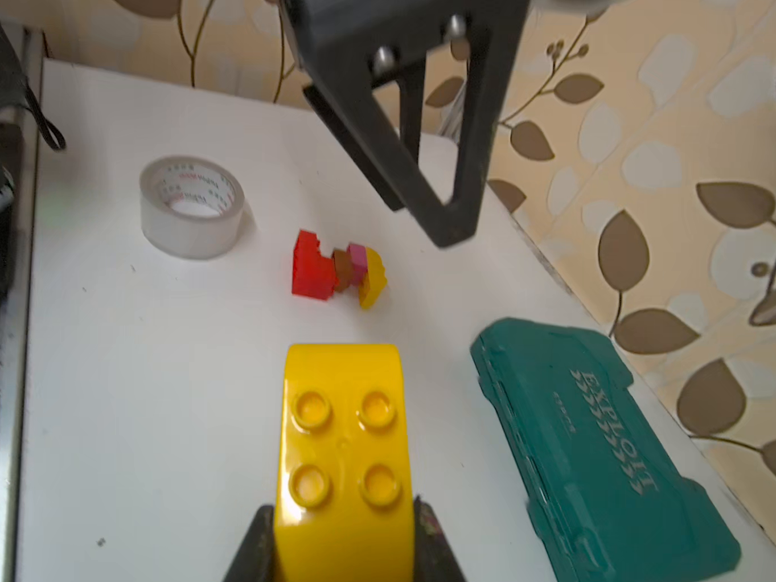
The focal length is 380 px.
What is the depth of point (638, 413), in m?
0.413
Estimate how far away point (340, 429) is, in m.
0.094
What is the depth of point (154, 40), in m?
0.567
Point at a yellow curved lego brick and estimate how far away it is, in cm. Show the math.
Location: (344, 512)
Edge pixels: (278, 474), (410, 474)
Size in the image = 410 − 278 = 132 px
Physical size ≈ 3.1 cm
Depth = focal length × physical size / size in the image = 380 × 3.1 / 132 = 8.9 cm
